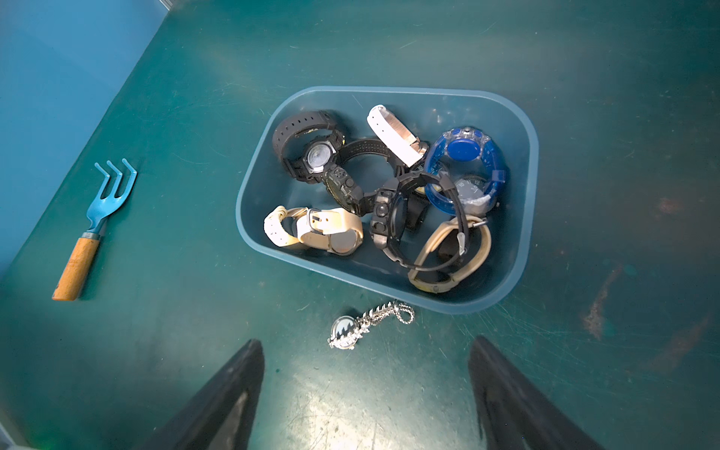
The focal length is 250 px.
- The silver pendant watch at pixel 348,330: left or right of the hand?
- left
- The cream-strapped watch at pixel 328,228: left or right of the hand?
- left
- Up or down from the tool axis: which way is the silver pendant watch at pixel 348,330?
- down
